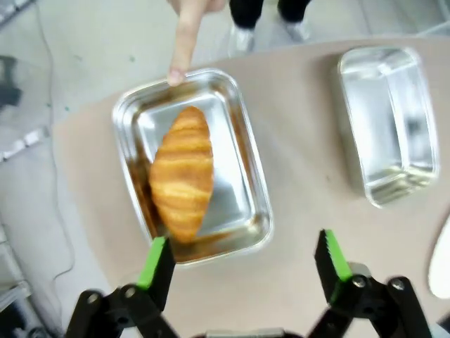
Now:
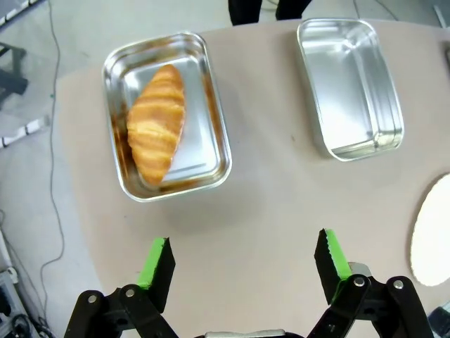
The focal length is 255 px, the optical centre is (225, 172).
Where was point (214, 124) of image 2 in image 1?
[246, 171]
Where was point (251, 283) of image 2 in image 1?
[285, 318]
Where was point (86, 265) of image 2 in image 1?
[98, 274]
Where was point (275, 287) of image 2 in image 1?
[308, 319]
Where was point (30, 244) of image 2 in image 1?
[39, 257]
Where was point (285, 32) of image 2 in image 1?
[320, 56]
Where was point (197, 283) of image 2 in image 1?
[232, 323]
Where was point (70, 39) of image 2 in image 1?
[62, 43]
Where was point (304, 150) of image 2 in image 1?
[339, 189]
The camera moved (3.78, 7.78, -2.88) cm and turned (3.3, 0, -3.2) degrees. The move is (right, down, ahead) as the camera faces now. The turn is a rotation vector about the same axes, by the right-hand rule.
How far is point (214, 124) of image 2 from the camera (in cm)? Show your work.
Same point in image 1: (246, 171)
Lens distortion: small
With the camera's turn undone = (246, 171) rotated by (-3.3, 0, 3.2) degrees = (246, 187)
Disparity in y = 187 − 124 = 63 px
Pixels from centre = 187 − 172 = 15 px
Depth = (focal length × move down − pixels from centre × move ahead) ÷ disparity = (255 × 7.78 − 15 × (-2.88)) ÷ 63 = (1983.9 − (-43.2)) ÷ 63 = 2027.1 ÷ 63 = 32.2 cm
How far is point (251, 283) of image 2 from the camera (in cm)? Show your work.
Same point in image 1: (285, 318)
Lens distortion: too large to triangulate
Depth by eye ≈ 34.2 cm
